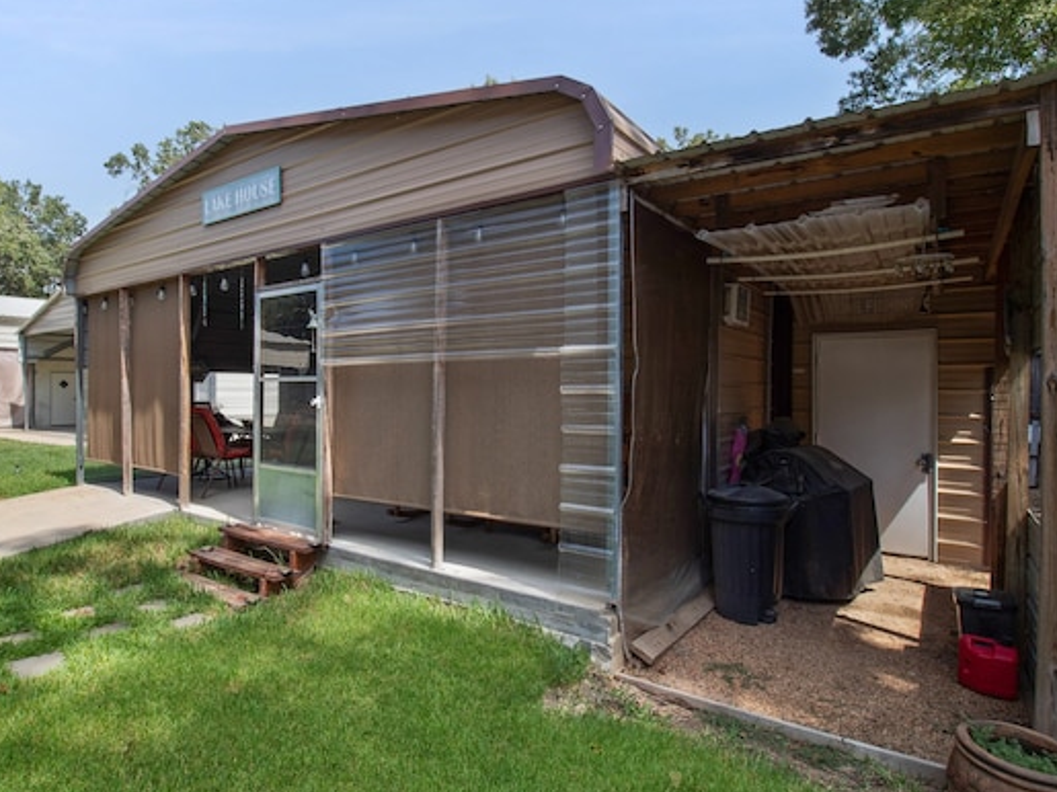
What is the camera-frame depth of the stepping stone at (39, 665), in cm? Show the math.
Opposite edges: (9, 671), (63, 661)
Actual size across the line of sight ≈ 29.3 cm
Apparent size = √((63 - 9)² + (671 - 661)²) = 55 px
Focal length ≈ 650 px
Distance from the camera = focal length · actual size / apparent size = 650 · 29.3 / 55 = 346.3 cm
